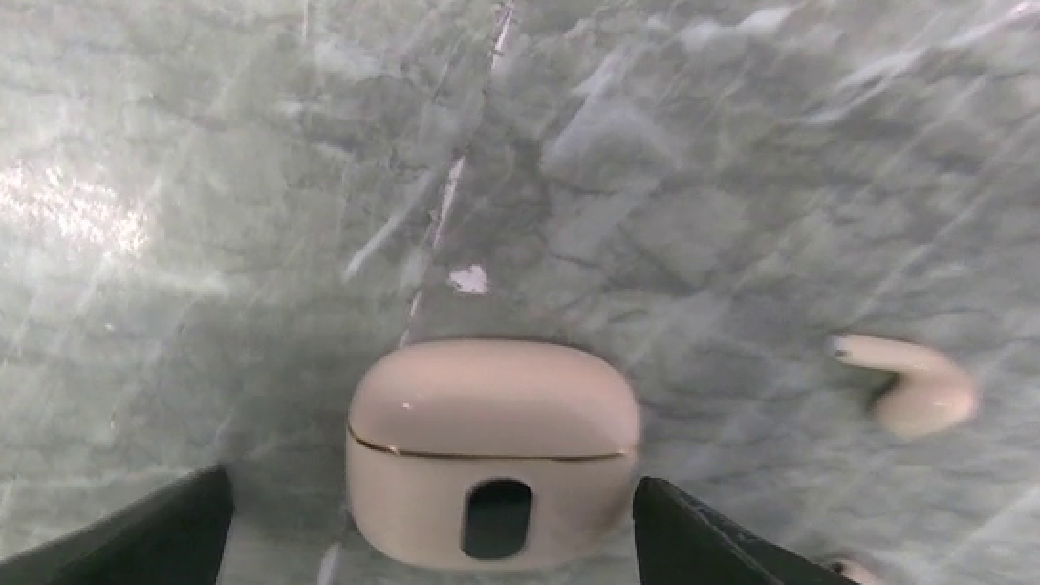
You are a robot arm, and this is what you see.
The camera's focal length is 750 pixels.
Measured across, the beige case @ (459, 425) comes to 5.2 centimeters.
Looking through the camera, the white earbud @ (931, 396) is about 14.8 centimeters away.
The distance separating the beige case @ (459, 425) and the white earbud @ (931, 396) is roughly 9.7 centimeters.
